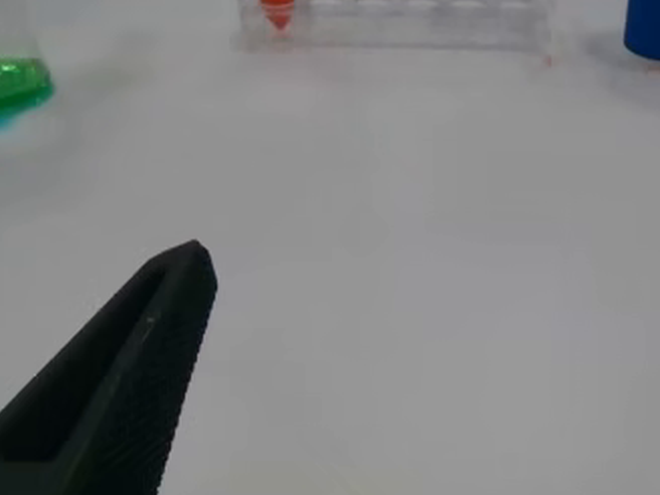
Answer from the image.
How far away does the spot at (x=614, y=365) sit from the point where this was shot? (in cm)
The camera is 27.0 centimetres from the spot at (x=614, y=365).
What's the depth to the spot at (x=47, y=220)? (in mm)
I'd say 379 millimetres.
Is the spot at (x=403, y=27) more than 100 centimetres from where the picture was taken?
no
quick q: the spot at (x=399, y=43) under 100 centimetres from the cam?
yes
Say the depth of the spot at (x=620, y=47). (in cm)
It's about 50.8 centimetres away.
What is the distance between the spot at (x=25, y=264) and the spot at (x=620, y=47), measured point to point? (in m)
About 0.449 metres, straight-line.
